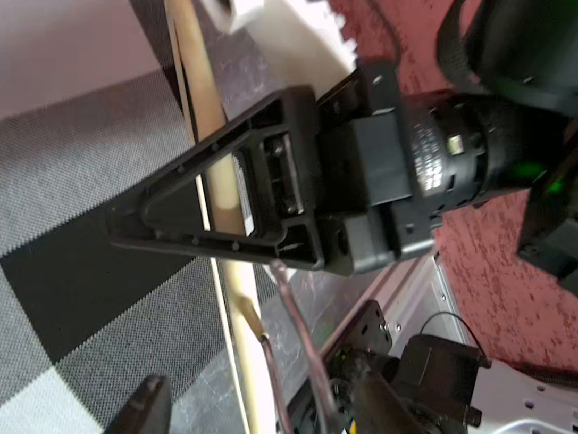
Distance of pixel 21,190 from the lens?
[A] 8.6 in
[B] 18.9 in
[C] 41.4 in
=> [A] 8.6 in
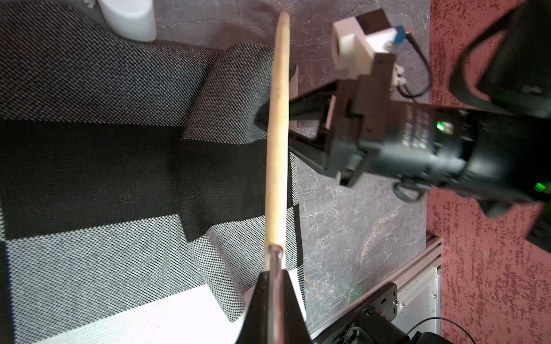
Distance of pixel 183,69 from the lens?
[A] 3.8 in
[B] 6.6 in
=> [B] 6.6 in
